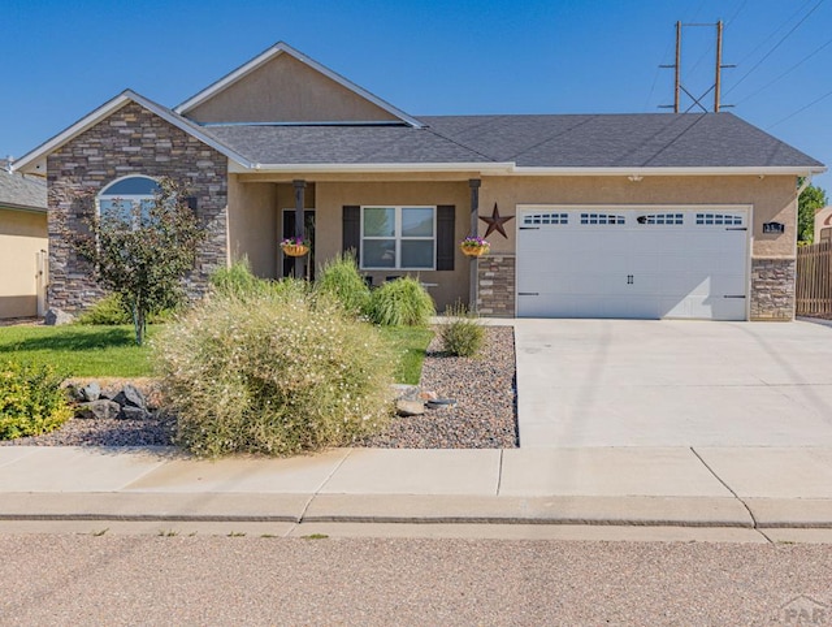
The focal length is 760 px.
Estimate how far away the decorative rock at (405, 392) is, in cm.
882.0
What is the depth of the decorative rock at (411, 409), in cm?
835.2
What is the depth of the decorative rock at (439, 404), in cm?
882.8
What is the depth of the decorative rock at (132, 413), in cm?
845.3
